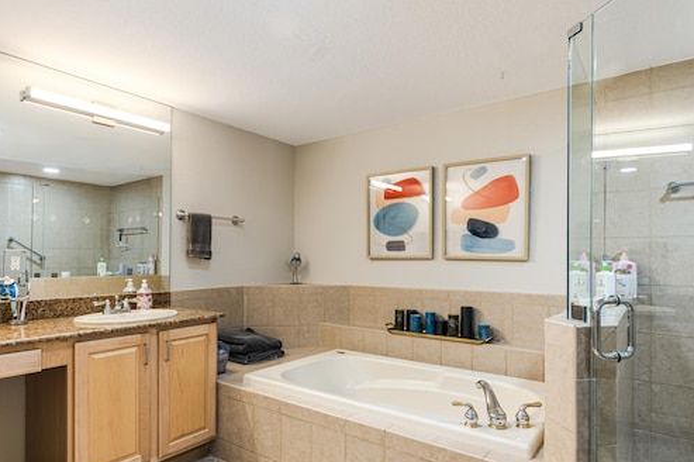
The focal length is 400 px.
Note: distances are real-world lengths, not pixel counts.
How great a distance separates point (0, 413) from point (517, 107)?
3706 millimetres

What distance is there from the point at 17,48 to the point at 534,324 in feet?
11.3

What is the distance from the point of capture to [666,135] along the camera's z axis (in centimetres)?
221

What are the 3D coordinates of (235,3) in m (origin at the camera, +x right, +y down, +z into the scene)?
(-0.49, -0.99, 1.82)

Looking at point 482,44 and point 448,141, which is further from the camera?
point 448,141

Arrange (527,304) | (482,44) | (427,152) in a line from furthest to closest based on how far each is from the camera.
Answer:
(427,152)
(527,304)
(482,44)

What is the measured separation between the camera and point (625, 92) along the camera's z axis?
7.59 feet

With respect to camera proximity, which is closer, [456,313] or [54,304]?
[54,304]

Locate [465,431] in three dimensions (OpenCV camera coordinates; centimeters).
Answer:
(53, 90, 178)

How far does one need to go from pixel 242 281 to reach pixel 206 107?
1.44 metres

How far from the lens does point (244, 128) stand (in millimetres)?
3575

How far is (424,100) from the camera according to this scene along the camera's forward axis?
2.97m

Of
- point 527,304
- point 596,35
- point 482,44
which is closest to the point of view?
point 596,35

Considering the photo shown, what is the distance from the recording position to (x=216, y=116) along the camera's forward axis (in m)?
3.25

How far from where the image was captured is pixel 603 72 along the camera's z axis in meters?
2.16

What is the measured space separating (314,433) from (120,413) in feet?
3.35

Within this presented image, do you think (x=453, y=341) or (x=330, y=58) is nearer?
(x=330, y=58)

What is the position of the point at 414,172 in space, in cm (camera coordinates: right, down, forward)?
(55, -47, 334)

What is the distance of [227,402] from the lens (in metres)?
2.48

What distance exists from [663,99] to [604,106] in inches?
12.0

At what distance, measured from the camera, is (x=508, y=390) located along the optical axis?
241 cm

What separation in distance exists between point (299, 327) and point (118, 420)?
165 cm

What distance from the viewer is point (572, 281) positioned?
1.65 meters
